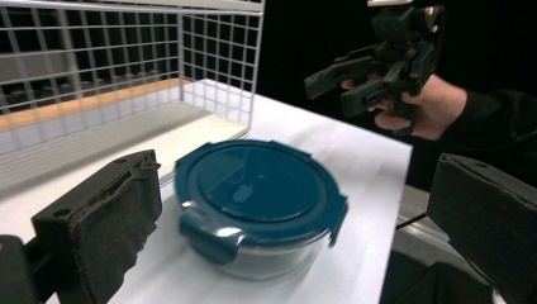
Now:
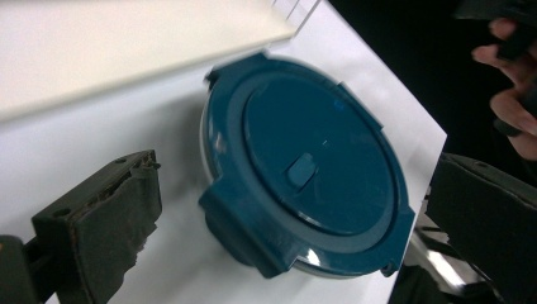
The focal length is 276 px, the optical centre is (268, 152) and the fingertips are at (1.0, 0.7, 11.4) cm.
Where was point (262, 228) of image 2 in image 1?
[216, 229]
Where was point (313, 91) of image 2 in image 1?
[249, 151]
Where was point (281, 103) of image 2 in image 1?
[225, 163]
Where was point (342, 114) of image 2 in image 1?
[274, 157]
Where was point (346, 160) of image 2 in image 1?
[280, 179]
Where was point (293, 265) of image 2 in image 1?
[241, 245]
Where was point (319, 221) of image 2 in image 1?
[260, 216]
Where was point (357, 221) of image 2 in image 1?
[293, 210]
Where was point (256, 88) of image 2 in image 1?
[206, 161]
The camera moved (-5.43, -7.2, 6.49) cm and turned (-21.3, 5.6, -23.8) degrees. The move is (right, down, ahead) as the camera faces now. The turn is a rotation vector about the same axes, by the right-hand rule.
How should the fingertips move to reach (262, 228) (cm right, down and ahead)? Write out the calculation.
Same point in image 1: (216, 229)
Lens distortion: small
Corrected for the turn = (216, 229) rotated by (21.3, -5.6, 23.8) degrees = (183, 95)
Parallax in y = 95 − 228 = -133 px
Pixels from centre = 95 − 152 = -57 px
Depth = (focal length × move down − pixels from centre × move ahead) / parallax = (276 × (-7.2) − (-57) × 6.49) / (-133) = (-1987.2 − (-369.93)) / (-133) = -1617.27 / (-133) = 12.2 cm
Right of the camera = (x − centre x) × depth / focal length = (262 − 268) × 12.2 / 276 = -0.3 cm
Down from the camera = (y − centre y) × depth / focal length = (228 − 152) × 12.2 / 276 = 3.4 cm
From the fingertips = (right, down, depth) − fingertips = (-0.3, 3.4, 12.2) − (1.0, 0.7, 11.4) = (-1.3, 2.7, 0.8) cm
Between the fingers? no
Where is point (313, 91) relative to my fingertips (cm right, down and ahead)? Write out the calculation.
Same point in image 1: (249, 151)
Lens distortion: small
Corrected for the turn = (249, 151) rotated by (21.3, -5.6, 23.8) degrees = (244, 31)
Parallax in x = 244 − 313 = -69 px
Pixels from centre = 244 − 268 = -24 px
Depth = (focal length × move right − pixels from centre × move ahead) / parallax = (276 × (-5.43) − (-24) × 6.49) / (-69) = (-1498.68 − (-155.76)) / (-69) = -1342.92 / (-69) = 19.5 cm
Right of the camera = (x − centre x) × depth / focal length = (313 − 268) × 19.5 / 276 = 3.2 cm
Down from the camera = (y − centre y) × depth / focal length = (91 − 152) × 19.5 / 276 = -4.3 cm
From the fingertips = (right, down, depth) − fingertips = (3.2, -4.3, 19.5) − (1.0, 0.7, 11.4) = (2.2, -5.0, 8.1) cm
Between the fingers? no
